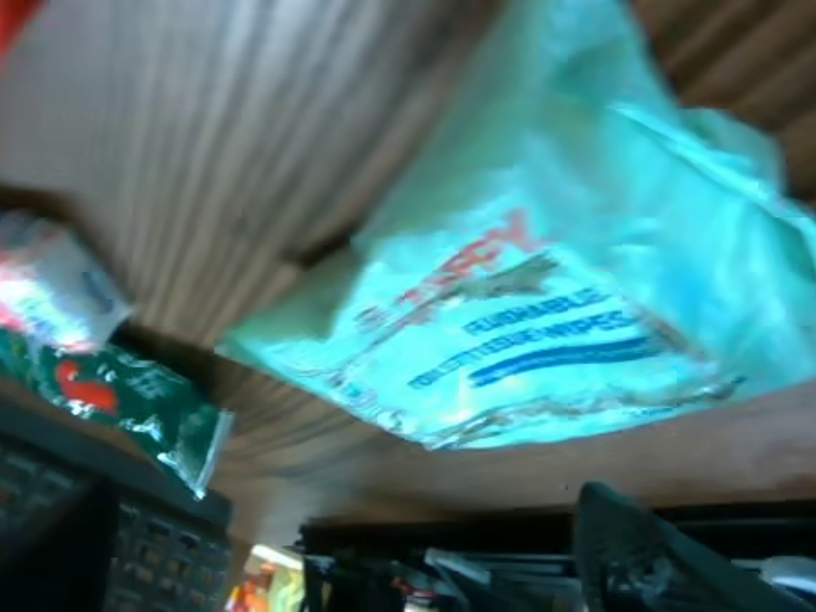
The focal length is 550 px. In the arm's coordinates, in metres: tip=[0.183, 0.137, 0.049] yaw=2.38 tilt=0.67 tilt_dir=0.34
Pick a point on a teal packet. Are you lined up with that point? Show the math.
Teal packet: pixel (585, 286)
Where the gripper would land if lowered vertically: (401, 344)
Offset right in the image ≈ 0.025 m
Offset up in the image ≈ 0.032 m
Image right, in the arm's axes = (cos(yaw), sin(yaw)) = (cos(2.38), sin(2.38)) = (-0.724, 0.690)
Image up, in the arm's axes = (-sin(yaw), cos(yaw)) = (-0.690, -0.724)
Move = offset right × image right + offset up × image up = 0.025 × (-0.724, 0.690) + 0.032 × (-0.690, -0.724) = (-0.040, -0.006) m
New position = tip + move = (0.183, 0.137) + (-0.040, -0.006) = (0.143, 0.131) m
Distance to move = √((-0.040)² + (-0.006)²) = 0.040 m
Lined up (within 0.02 m)? 0.040 ≥ 0.02, so no
